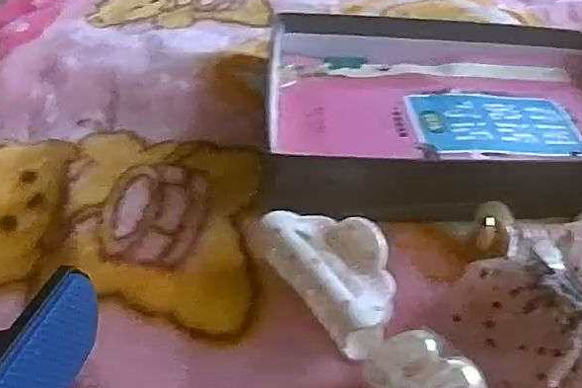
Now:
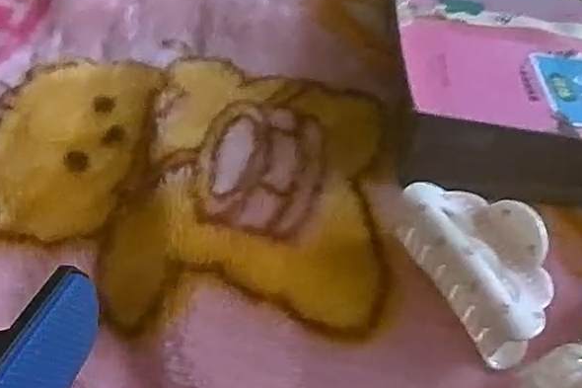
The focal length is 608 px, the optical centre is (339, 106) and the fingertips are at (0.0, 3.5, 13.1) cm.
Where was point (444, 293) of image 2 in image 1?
[304, 299]
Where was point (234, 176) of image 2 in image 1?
[131, 222]
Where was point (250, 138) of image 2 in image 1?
[145, 192]
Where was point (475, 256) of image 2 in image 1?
[321, 264]
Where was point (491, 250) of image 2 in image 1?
[339, 259]
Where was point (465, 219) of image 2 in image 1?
[316, 237]
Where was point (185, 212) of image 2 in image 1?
[91, 254]
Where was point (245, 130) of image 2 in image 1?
[142, 186]
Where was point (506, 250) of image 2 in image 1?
[352, 258]
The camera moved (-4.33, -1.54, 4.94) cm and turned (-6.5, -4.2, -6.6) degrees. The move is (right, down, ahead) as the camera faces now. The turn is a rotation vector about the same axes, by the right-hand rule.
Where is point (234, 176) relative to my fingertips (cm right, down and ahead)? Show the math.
Match in image 1: (131, 222)
Lens distortion: too large to triangulate
Depth by eye: about 25.4 cm
Right of the camera = (x - centre x) * depth / focal length = (234 - 339) * 25.4 / 608 = -4.4 cm
Down from the camera = (y - centre y) * depth / focal length = (176 - 106) * 25.4 / 608 = 2.9 cm
From the fingertips = (right, down, depth) - fingertips = (-4.4, 2.9, 25.4) - (0.0, 3.5, 13.1) = (-4.4, -0.6, 12.3) cm
Between the fingers? no
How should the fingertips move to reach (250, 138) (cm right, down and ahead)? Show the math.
Match in image 1: (145, 192)
Lens distortion: too large to triangulate
Depth by eye: about 27.8 cm
Right of the camera = (x - centre x) * depth / focal length = (250 - 339) * 27.8 / 608 = -4.1 cm
Down from the camera = (y - centre y) * depth / focal length = (138 - 106) * 27.8 / 608 = 1.5 cm
From the fingertips = (right, down, depth) - fingertips = (-4.1, 1.5, 27.8) - (0.0, 3.5, 13.1) = (-4.1, -2.0, 14.7) cm
Between the fingers? no
